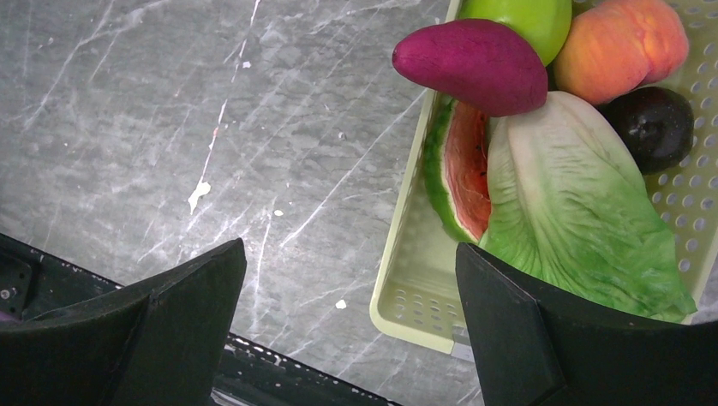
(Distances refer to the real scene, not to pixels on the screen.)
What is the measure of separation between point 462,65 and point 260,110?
0.207 metres

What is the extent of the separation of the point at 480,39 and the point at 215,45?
25.5 cm

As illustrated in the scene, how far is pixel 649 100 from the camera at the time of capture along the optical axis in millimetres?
257

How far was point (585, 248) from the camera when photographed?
0.228m

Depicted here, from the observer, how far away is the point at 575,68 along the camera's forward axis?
261 millimetres

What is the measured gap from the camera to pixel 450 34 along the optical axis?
209 mm

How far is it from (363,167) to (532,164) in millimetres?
149

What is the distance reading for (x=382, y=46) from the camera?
332 millimetres

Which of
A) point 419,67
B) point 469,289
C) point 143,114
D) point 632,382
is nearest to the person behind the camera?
point 632,382

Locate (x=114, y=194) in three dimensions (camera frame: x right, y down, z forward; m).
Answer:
(-0.250, -0.009, 0.380)

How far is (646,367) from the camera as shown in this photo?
0.167ft

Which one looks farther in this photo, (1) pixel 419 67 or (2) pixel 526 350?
(1) pixel 419 67

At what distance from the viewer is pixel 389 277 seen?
34.6 centimetres

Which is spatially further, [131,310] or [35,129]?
[35,129]

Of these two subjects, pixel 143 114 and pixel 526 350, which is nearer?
pixel 526 350

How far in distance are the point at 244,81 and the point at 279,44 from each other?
0.048 meters

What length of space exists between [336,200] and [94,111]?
0.261 meters

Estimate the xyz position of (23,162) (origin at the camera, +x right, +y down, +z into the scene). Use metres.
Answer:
(-0.350, -0.043, 0.390)

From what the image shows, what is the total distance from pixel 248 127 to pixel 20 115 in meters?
0.246

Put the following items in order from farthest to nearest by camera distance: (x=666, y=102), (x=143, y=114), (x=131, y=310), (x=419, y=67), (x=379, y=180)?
(x=143, y=114), (x=379, y=180), (x=666, y=102), (x=419, y=67), (x=131, y=310)

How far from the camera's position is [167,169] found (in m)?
0.370

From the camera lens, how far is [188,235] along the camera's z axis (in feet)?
1.225

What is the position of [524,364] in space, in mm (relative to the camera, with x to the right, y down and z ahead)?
(38, 38, 85)
